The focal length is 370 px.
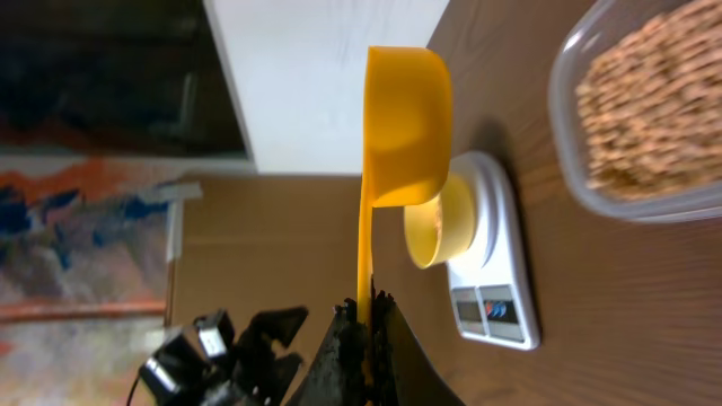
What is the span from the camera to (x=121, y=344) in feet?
3.36

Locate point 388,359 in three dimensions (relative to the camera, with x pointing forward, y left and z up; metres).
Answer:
(0.068, -0.006, -0.029)

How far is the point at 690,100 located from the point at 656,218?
0.178 feet

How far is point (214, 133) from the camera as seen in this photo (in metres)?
1.23

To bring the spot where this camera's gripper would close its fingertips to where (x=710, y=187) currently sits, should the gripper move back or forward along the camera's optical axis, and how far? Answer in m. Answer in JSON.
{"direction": "forward", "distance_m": 0.049}

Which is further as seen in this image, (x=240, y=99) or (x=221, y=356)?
(x=240, y=99)

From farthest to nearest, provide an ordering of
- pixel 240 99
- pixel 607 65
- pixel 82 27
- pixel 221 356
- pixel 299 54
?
pixel 82 27 > pixel 240 99 > pixel 299 54 > pixel 221 356 > pixel 607 65

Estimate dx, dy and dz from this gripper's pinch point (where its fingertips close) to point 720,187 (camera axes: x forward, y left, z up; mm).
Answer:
(45, -140, 40)

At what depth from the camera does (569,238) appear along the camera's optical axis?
12.29 inches

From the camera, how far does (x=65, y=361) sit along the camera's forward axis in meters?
0.99

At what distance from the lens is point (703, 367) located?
0.21 m

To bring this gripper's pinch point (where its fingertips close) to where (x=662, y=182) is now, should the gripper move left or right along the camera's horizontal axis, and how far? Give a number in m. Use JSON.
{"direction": "right", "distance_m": 0.141}

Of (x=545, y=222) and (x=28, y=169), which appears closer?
(x=545, y=222)

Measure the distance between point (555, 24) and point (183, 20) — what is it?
878mm

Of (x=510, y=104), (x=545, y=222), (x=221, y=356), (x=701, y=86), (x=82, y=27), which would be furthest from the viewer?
(x=82, y=27)

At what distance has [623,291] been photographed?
0.26 metres

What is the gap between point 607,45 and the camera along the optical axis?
200mm

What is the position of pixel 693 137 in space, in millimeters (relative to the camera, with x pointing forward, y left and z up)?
(159, -147, 28)

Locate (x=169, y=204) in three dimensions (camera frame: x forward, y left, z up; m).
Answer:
(1.145, 0.589, -0.012)

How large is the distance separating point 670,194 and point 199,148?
1.26 m

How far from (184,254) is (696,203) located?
1.18m

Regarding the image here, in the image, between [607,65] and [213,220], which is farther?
[213,220]

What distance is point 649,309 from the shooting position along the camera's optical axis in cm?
24.1

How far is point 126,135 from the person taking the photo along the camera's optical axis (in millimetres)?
1181

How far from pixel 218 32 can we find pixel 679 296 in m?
0.67

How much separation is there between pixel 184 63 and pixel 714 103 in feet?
3.67

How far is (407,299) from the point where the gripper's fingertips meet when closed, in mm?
685
